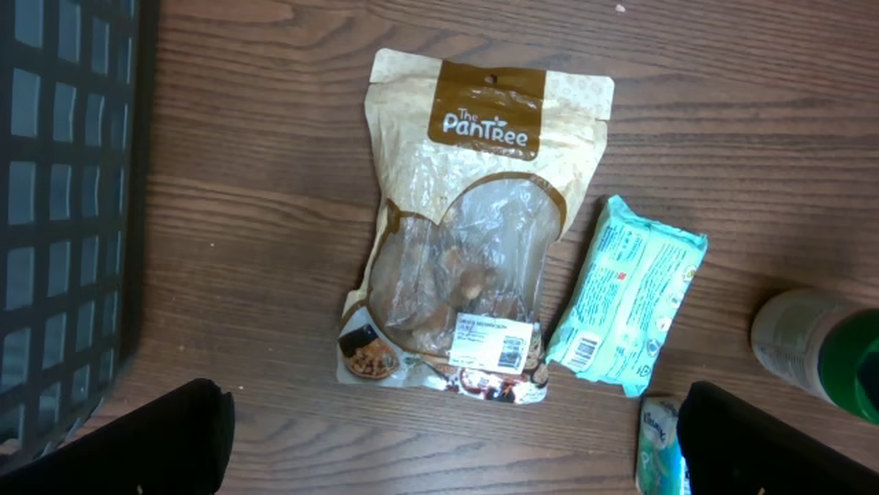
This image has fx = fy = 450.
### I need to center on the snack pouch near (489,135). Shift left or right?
Right

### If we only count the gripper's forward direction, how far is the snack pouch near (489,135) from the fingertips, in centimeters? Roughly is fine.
21 cm

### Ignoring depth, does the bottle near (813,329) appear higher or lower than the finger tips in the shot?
Higher

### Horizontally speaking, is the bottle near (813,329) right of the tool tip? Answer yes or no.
Yes

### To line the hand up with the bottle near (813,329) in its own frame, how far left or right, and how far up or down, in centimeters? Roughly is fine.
Right by 23 cm; down by 10 cm

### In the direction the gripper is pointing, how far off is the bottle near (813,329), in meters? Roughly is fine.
0.16 m

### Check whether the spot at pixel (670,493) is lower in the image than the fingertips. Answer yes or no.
Yes

